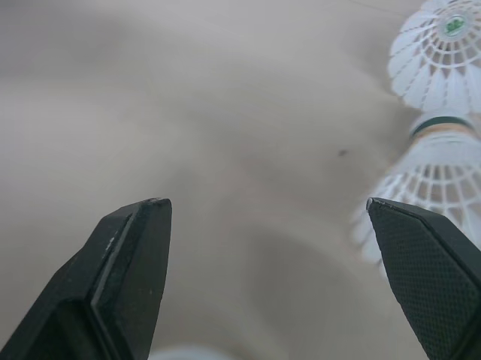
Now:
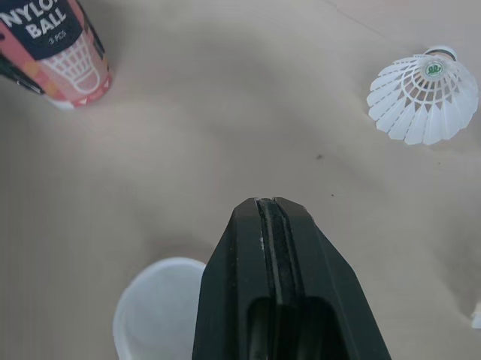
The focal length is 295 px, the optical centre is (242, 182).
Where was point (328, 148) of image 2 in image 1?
[354, 140]
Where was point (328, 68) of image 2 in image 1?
[319, 51]
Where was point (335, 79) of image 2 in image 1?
[332, 61]
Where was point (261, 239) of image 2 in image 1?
on the gripper
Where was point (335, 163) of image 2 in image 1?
[369, 157]
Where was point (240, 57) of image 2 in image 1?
[210, 55]
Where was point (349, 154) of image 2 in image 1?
[383, 142]
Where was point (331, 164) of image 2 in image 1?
[365, 159]
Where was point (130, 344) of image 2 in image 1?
out of view
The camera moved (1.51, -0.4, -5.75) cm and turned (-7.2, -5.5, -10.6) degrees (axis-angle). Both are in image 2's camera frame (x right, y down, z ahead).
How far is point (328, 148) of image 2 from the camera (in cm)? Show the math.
In image 1: (354, 140)
Lens distortion: small
With the camera's turn undone = (354, 140) rotated by (7.2, 5.5, 10.6) degrees = (400, 125)
Shift in x = 400 - 328 = 72 px
Pixels from centre = 400 - 242 = 158 px
Depth = (focal length · move right - pixels from centre · move ahead) / shift = (295 · 1.51 - 158 · (-5.75)) / 72 = (445.45 - (-908.5)) / 72 = 1353.95 / 72 = 18.8 cm
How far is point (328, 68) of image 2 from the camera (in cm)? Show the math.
In image 1: (319, 51)
Lens distortion: small
With the camera's turn undone = (319, 51) rotated by (7.2, 5.5, 10.6) degrees = (385, 20)
Shift in x = 385 - 328 = 57 px
Pixels from centre = 385 - 242 = 143 px
Depth = (focal length · move right - pixels from centre · move ahead) / shift = (295 · 1.51 - 143 · (-5.75)) / 57 = (445.45 - (-822.25)) / 57 = 1267.7 / 57 = 22.2 cm
